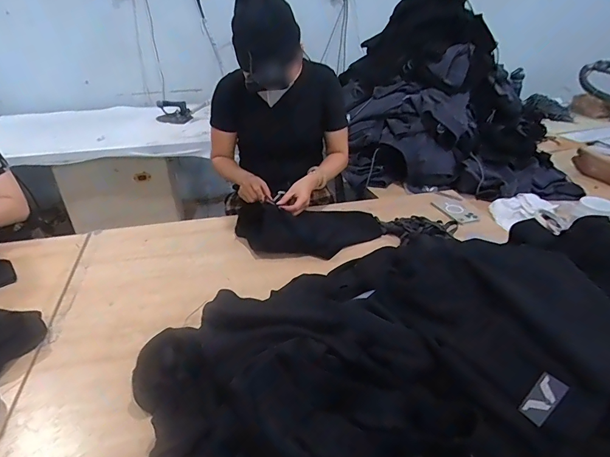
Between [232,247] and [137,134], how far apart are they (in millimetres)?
1117

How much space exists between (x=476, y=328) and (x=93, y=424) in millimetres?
610

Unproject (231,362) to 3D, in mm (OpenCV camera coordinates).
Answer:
(-104, 189, 541)

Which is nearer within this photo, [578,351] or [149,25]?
[578,351]

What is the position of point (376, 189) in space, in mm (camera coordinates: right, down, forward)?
(265, -146, 1427)

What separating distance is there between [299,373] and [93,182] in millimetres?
1791

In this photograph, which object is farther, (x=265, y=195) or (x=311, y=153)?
(x=311, y=153)

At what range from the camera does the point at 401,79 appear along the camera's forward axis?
1463 mm

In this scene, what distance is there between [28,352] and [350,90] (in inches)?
52.20

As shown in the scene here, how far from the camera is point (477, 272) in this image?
0.48 metres

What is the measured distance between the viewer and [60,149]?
5.735 feet

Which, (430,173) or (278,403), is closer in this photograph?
(278,403)

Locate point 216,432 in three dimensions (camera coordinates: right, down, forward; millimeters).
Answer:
(-117, 272, 510)

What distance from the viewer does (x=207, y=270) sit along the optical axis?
97.2 cm

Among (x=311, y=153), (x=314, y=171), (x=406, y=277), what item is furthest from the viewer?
(x=311, y=153)

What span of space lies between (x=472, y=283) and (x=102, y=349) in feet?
2.24

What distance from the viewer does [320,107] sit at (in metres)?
1.17

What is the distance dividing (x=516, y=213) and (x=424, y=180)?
31.7 cm

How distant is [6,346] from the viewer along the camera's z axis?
71.1 centimetres

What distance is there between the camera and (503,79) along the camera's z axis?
140.2 cm

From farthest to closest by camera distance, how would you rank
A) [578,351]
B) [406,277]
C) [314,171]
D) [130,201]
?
[130,201]
[314,171]
[406,277]
[578,351]

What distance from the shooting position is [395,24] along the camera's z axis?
4.475 feet

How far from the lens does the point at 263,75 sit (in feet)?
3.20
